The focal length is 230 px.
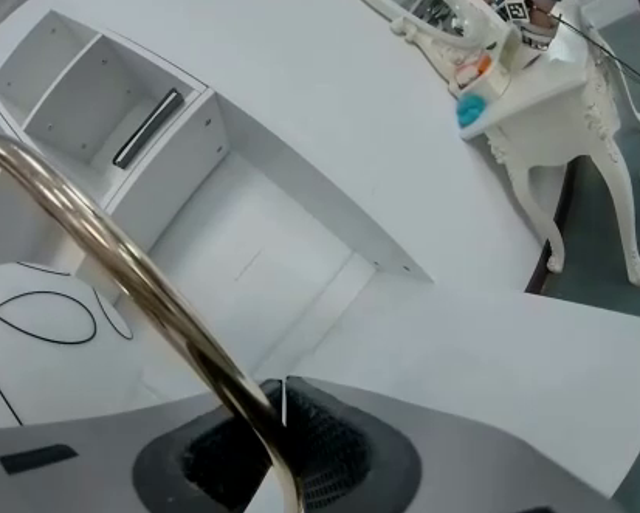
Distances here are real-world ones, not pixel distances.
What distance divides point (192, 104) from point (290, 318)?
0.519 metres

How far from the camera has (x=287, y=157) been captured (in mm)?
388

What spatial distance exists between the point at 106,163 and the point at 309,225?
59.1 centimetres

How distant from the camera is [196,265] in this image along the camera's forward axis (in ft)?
1.769

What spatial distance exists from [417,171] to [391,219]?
18.4cm

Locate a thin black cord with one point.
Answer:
(28,310)

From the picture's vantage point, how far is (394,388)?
34.1 cm

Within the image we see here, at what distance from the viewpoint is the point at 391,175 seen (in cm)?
65.5

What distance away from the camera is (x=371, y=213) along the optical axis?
38.2 centimetres

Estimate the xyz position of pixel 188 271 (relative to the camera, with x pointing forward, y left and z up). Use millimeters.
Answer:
(534, 332, -38)

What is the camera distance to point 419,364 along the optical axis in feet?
1.110

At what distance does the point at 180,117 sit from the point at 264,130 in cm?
13.9

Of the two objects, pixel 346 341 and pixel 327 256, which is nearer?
pixel 346 341

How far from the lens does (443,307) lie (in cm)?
37.8

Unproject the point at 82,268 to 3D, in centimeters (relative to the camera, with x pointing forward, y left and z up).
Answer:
(28.3, 40.3, -1.9)

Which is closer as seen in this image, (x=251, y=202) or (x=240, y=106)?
(x=240, y=106)

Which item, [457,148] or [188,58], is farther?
[457,148]

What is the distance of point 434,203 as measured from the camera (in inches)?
27.43
